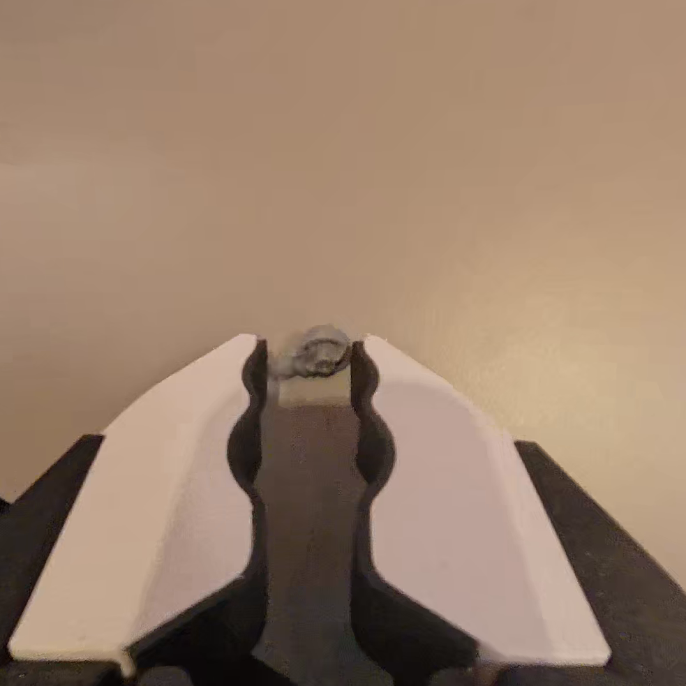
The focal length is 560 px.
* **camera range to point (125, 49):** 17.7 centimeters
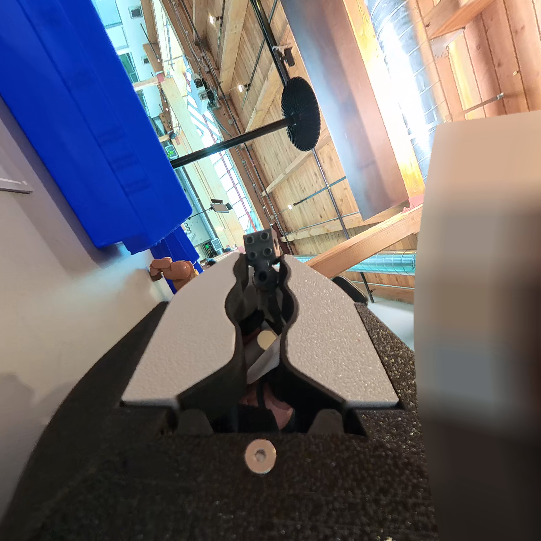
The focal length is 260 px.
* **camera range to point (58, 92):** 22.5 centimeters
